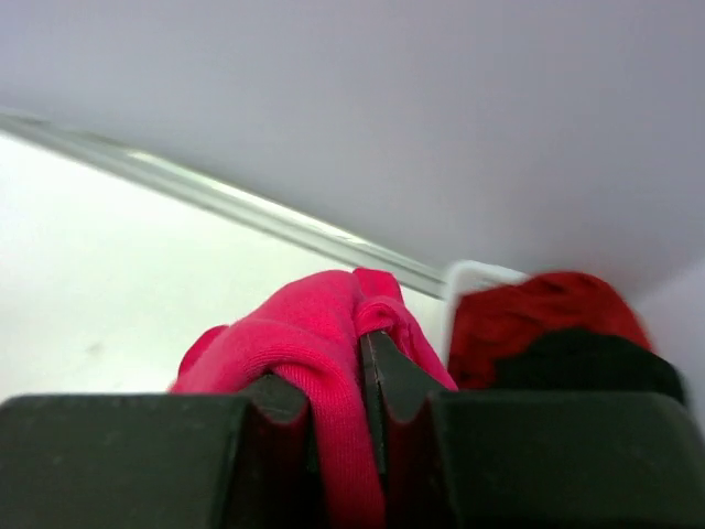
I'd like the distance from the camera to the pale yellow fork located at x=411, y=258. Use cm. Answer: I can't tell, because I don't see any pale yellow fork.
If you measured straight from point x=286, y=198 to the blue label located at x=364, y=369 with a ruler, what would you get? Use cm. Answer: I don't see a blue label.
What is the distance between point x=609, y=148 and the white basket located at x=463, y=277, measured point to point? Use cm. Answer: 24.5 centimeters.
